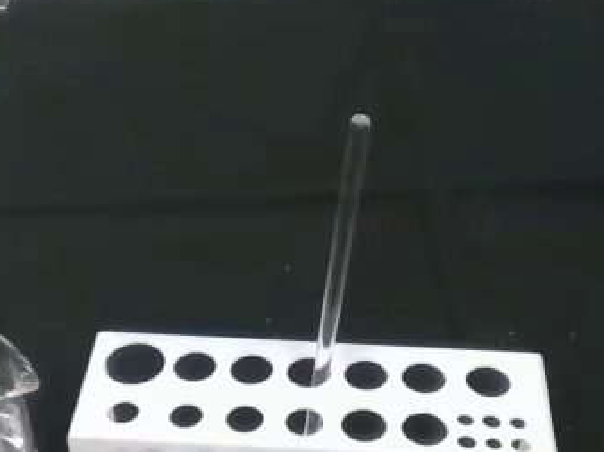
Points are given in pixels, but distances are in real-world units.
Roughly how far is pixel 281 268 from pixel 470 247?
0.432ft

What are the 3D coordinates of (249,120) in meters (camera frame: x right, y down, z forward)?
(-0.042, -0.084, 0.870)

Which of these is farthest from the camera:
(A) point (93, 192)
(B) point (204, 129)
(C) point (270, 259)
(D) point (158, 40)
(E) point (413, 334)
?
(D) point (158, 40)

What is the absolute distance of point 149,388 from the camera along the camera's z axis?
530 mm

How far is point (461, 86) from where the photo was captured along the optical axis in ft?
2.981

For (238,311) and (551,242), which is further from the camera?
(551,242)

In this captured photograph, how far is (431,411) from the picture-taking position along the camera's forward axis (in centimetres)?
52.2

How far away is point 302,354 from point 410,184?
0.284 m

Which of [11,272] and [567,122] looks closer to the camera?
[11,272]

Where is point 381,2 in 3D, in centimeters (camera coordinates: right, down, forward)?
(7.3, -20.6, 101.8)

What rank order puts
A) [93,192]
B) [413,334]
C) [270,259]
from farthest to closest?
[93,192], [270,259], [413,334]

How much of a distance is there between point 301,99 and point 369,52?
0.094m

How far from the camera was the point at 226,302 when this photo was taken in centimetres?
70.8

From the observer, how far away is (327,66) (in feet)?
3.058

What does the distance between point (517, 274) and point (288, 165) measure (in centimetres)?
19.6

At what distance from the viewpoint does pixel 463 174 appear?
81.6 cm

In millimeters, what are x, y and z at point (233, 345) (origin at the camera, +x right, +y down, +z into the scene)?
(-35, 61, 554)

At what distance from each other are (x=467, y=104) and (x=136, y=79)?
274 millimetres

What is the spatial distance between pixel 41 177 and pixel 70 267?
0.348 ft

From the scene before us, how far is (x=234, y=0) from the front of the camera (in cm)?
102.0

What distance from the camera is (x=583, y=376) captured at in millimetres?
661

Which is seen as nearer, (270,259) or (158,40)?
(270,259)

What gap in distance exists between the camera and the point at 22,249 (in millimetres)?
747
